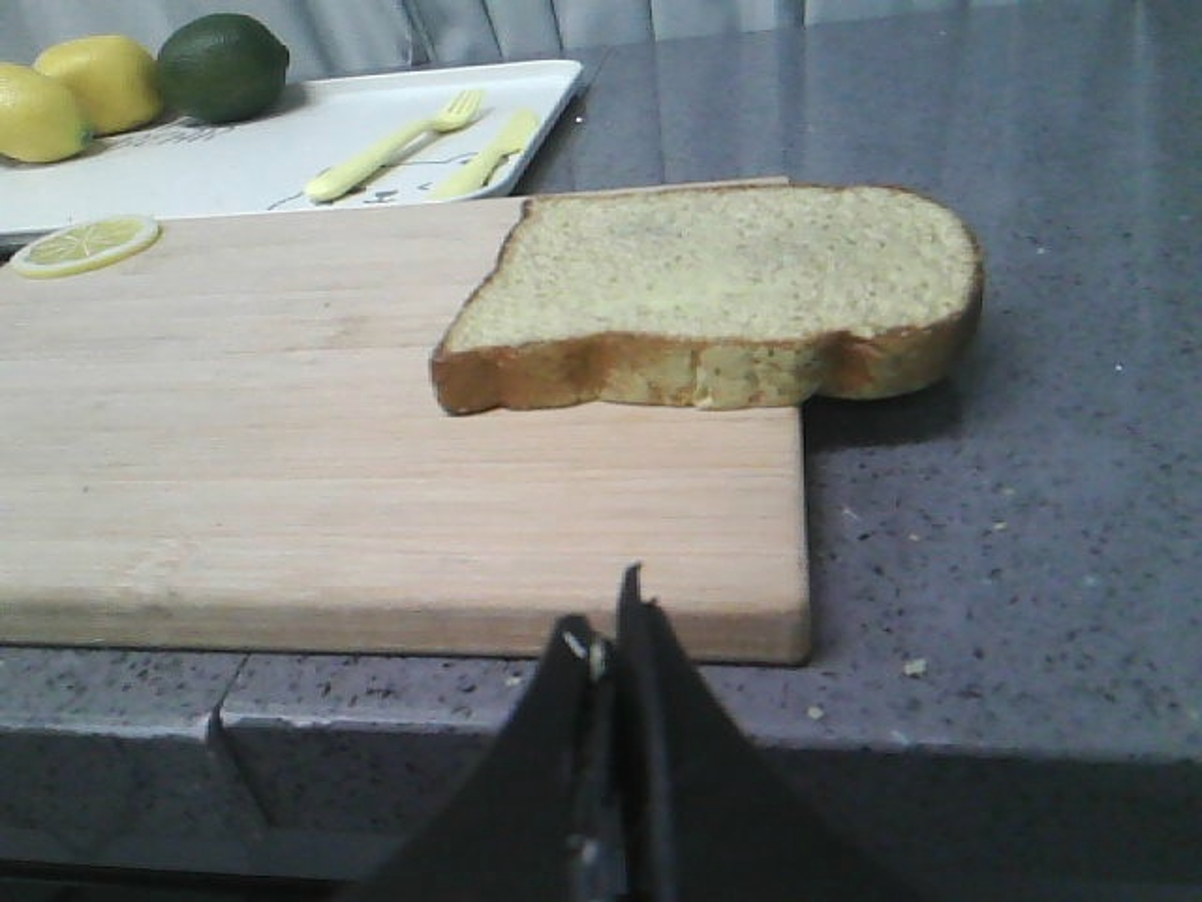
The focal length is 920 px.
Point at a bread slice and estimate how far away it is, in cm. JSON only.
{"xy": [727, 295], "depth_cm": 25.0}
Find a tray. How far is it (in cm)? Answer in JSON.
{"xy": [173, 170], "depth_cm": 53.8}
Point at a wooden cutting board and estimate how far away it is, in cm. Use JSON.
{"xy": [235, 468], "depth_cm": 24.0}
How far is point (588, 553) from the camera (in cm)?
19.6
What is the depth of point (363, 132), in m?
0.56
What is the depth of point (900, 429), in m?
0.25
